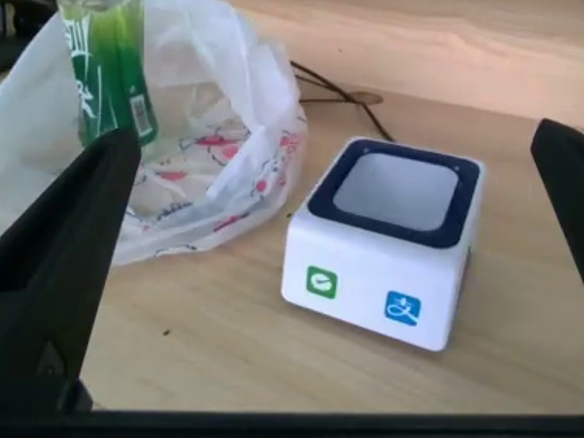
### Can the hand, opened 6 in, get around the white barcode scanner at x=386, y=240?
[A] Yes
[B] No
[A] Yes

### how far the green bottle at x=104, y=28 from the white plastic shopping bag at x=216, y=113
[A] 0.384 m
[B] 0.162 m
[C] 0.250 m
[B] 0.162 m

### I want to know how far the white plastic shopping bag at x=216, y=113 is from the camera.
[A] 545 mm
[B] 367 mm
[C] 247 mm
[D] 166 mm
[A] 545 mm

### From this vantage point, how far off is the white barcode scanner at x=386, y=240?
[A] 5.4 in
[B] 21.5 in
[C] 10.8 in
[C] 10.8 in

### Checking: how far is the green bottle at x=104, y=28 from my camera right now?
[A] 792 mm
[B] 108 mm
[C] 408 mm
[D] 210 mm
[C] 408 mm

